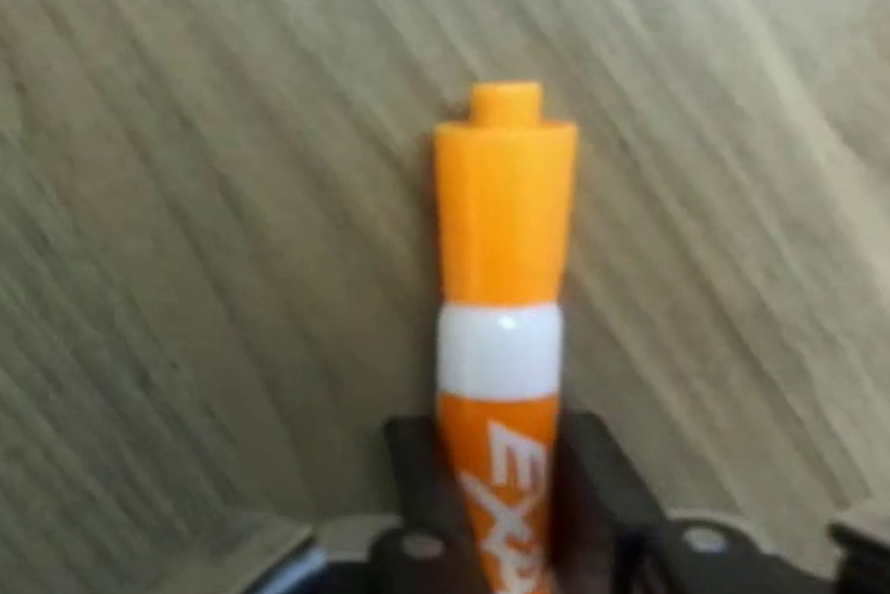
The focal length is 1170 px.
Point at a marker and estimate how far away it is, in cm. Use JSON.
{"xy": [503, 150], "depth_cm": 15.1}
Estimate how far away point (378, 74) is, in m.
0.163
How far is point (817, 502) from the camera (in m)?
0.171
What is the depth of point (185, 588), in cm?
11.9
